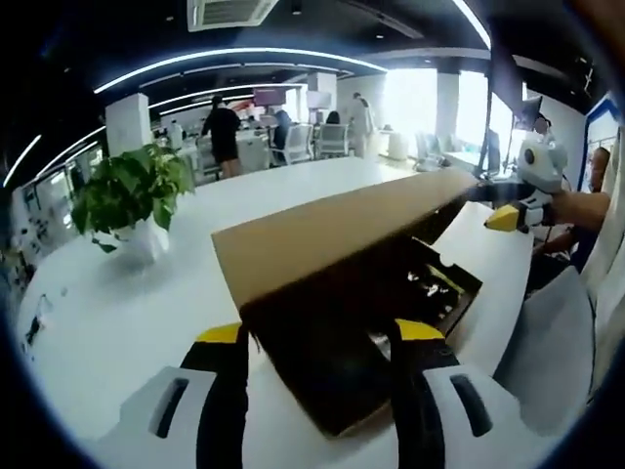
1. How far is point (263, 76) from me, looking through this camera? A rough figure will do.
It's 4.6 metres away.
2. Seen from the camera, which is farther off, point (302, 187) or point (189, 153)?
Point (189, 153), I'd say.
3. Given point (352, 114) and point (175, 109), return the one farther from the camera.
Point (175, 109), it's more distant.
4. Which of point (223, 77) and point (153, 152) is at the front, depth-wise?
That's point (153, 152).
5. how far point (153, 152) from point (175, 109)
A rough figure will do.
Roughly 6.5 metres in a straight line.
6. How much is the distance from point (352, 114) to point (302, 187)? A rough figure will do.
The distance is about 3.2 metres.
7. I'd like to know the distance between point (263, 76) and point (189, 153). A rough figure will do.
Estimated: 4.1 metres.
